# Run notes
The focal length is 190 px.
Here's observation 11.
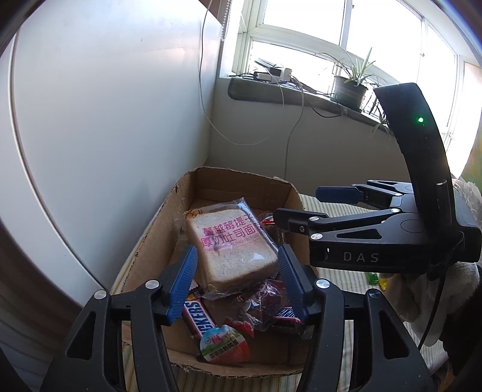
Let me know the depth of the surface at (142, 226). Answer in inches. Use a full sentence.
Looking through the camera, the surface at (142, 226) is about 11.1 inches away.
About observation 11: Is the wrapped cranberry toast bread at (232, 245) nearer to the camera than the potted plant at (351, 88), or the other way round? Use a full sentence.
Comparing the potted plant at (351, 88) with the wrapped cranberry toast bread at (232, 245), the nearer to the camera is the wrapped cranberry toast bread.
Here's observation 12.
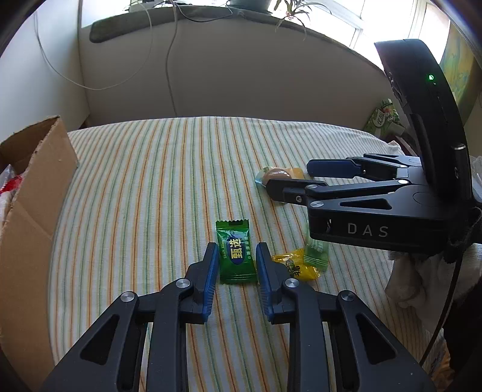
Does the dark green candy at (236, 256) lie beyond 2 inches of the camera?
Yes
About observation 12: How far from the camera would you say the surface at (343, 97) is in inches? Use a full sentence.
The z-distance from the camera to the surface at (343, 97) is 22.6 inches.
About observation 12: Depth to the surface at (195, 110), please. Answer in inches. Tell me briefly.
The surface at (195, 110) is at a depth of 20.8 inches.
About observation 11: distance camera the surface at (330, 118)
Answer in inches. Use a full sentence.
The surface at (330, 118) has a depth from the camera of 21.9 inches.
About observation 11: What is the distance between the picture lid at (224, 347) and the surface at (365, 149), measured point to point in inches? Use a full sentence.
The straight-line distance between the picture lid at (224, 347) and the surface at (365, 149) is 31.0 inches.
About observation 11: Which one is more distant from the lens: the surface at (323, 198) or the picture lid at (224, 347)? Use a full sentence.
Comparing the picture lid at (224, 347) and the surface at (323, 198), the more distant object is the surface at (323, 198).
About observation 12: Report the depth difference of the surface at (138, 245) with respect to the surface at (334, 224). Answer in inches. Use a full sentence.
With the surface at (334, 224) set to zero depth, the surface at (138, 245) sits at 1.6 inches.
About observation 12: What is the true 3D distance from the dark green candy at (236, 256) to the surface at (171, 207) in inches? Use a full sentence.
Taking depth into account, the dark green candy at (236, 256) and the surface at (171, 207) are 2.5 inches apart.
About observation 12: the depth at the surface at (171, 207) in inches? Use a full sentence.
The estimated depth of the surface at (171, 207) from the camera is 5.6 inches.
